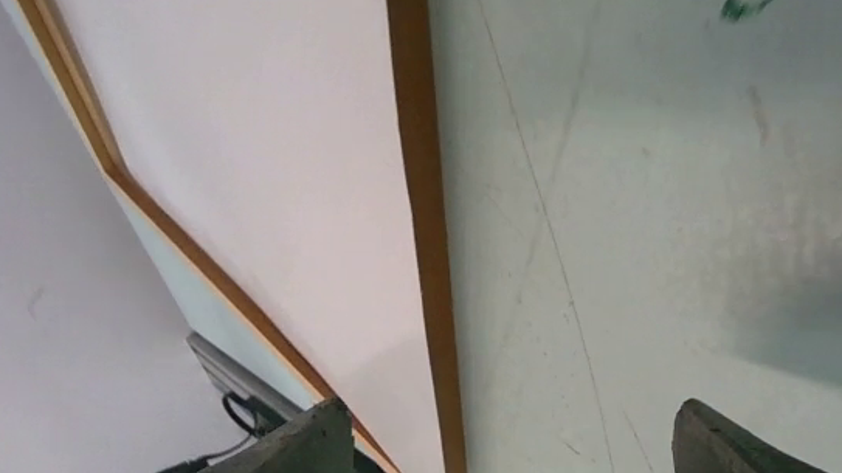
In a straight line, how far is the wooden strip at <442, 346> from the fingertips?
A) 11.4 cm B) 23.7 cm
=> A)
